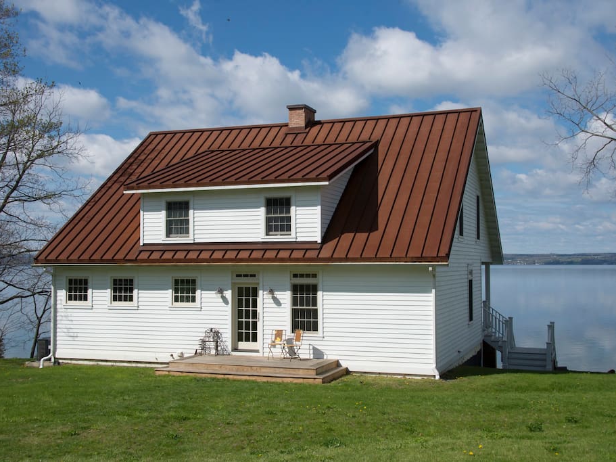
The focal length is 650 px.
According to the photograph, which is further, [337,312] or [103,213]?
[103,213]

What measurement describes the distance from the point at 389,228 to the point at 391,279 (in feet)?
4.64

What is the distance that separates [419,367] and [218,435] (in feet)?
22.5

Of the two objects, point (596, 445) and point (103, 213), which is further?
point (103, 213)

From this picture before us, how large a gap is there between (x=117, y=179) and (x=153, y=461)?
15.3 m

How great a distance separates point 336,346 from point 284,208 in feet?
13.0

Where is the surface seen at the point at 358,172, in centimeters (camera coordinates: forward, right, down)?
(1975, 151, -178)

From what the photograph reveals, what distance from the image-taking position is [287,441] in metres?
10.4

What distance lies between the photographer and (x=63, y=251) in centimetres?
1975

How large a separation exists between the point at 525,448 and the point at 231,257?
10015mm

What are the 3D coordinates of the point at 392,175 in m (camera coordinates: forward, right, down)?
(19.26, 2.49, -1.63)

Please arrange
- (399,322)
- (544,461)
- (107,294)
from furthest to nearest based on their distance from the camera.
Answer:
(107,294) → (399,322) → (544,461)

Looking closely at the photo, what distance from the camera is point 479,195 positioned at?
2300 cm

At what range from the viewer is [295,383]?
50.6 ft

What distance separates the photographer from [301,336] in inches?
677

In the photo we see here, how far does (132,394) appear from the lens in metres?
14.2

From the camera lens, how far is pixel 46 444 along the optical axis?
413 inches

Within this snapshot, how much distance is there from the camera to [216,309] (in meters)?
18.3

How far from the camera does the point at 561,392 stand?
14.6m

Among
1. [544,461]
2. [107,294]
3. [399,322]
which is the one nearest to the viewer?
[544,461]

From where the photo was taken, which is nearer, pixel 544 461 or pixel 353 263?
pixel 544 461

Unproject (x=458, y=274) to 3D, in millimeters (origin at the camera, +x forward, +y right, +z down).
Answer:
(19394, 4468, 1302)

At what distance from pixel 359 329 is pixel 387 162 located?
18.5 ft
